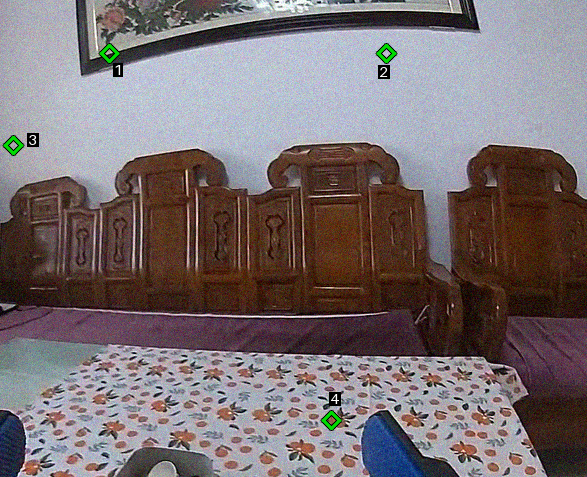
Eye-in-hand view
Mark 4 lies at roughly 70 centimetres from the camera.
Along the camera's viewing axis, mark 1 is 172 centimetres out.
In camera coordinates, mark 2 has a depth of 158 centimetres.
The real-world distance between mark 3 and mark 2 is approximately 194 centimetres.
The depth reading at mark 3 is 189 centimetres.
